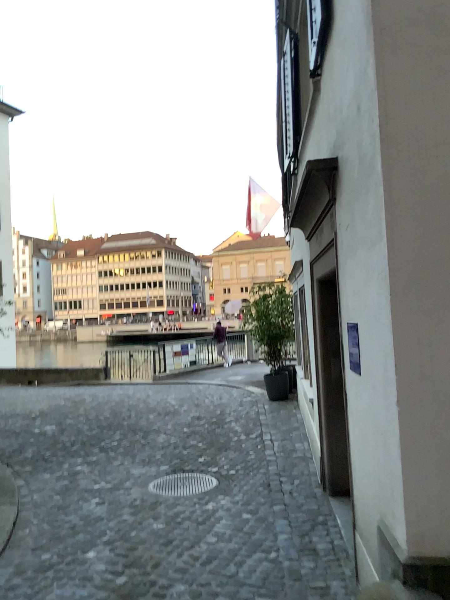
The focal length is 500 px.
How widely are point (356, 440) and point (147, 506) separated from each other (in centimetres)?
250

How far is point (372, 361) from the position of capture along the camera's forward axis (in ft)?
7.57

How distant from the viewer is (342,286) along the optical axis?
2.99 metres

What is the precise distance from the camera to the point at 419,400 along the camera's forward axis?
76.6 inches

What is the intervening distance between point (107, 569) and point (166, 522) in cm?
76

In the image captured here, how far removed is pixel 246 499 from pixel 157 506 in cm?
80

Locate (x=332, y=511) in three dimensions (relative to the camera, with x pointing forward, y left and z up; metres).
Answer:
(4.23, -0.92, -1.84)

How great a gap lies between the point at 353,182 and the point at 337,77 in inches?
29.0

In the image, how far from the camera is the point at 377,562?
2223 millimetres

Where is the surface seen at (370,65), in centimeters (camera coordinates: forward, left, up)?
(205, -60, 93)

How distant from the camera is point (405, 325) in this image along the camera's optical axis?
1.98m

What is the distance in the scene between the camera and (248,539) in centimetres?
374

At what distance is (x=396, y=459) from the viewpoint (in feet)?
7.02

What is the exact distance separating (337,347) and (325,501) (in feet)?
4.57

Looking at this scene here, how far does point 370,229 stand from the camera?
2.21m

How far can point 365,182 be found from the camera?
88.4 inches

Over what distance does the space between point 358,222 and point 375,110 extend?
0.56 meters

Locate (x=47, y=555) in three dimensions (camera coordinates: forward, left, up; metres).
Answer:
(3.53, 1.25, -1.85)
